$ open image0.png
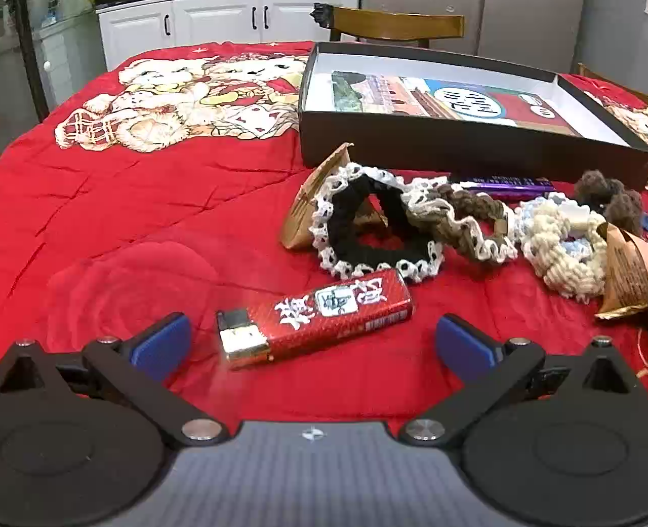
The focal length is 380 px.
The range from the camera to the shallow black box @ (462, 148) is 9 inches.
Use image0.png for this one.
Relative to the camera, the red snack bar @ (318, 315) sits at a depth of 6 inches.
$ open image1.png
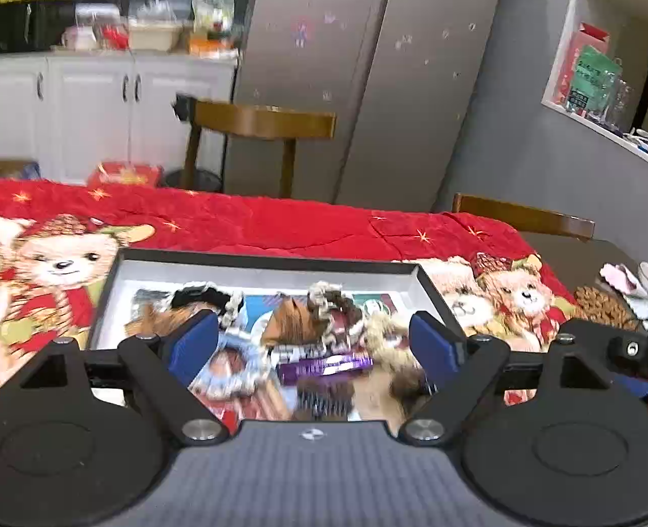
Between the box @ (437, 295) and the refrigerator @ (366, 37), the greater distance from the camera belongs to the refrigerator.
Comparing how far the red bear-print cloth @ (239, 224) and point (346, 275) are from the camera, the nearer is point (346, 275).
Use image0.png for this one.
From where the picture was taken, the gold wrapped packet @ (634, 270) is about 6 inches away.
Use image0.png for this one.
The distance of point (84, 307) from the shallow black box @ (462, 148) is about 10 inches.
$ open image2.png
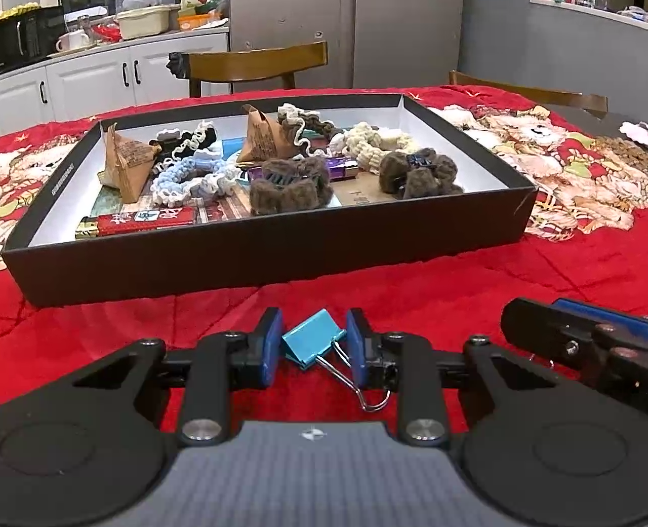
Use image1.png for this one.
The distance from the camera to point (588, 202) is 38 inches.
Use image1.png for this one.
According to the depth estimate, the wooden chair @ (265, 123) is 39 inches from the camera.
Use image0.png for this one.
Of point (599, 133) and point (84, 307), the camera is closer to point (84, 307).
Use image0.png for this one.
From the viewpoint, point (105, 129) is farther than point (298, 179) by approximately 2 inches.
